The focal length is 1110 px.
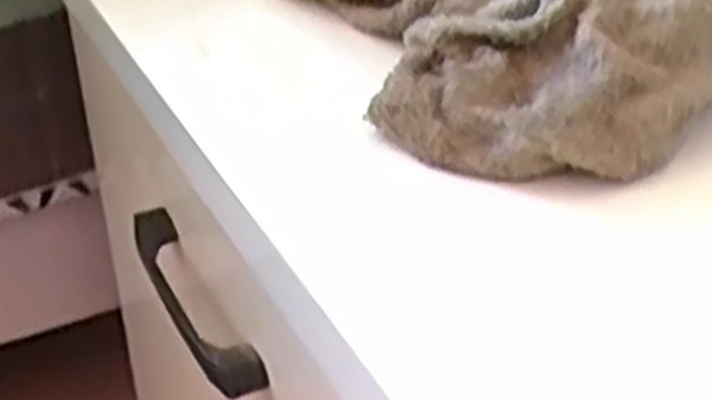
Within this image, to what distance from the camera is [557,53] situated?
0.327 meters

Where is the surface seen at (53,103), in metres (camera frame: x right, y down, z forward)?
(-0.174, -0.055, 0.635)

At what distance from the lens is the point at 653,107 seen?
307mm

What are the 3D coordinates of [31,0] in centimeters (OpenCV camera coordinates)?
(-17.9, -11.0, 60.6)

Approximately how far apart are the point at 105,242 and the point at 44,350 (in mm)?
101

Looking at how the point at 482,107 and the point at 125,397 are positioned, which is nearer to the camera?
the point at 482,107

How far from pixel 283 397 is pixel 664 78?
189mm

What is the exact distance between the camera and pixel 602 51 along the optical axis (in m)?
0.312

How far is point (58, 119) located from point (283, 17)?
15.3 centimetres

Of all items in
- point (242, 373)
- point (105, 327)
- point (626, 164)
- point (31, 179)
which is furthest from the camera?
point (105, 327)

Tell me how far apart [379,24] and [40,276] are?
0.426 meters

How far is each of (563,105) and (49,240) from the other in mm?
490

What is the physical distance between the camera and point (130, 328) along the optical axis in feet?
2.486

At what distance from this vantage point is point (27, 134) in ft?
2.115

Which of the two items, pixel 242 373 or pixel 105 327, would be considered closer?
pixel 242 373

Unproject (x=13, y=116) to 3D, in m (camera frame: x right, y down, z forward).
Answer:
(-0.192, -0.047, 0.620)

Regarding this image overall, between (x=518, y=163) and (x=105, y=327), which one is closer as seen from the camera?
(x=518, y=163)

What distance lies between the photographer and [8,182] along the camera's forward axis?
678 millimetres

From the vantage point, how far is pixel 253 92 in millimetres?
687

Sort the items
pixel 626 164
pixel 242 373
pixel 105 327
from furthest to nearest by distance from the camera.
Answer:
pixel 105 327, pixel 242 373, pixel 626 164

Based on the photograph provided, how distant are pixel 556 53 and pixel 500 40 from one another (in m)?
0.018

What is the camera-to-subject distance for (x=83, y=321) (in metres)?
0.768

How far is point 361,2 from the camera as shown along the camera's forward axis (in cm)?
40.0
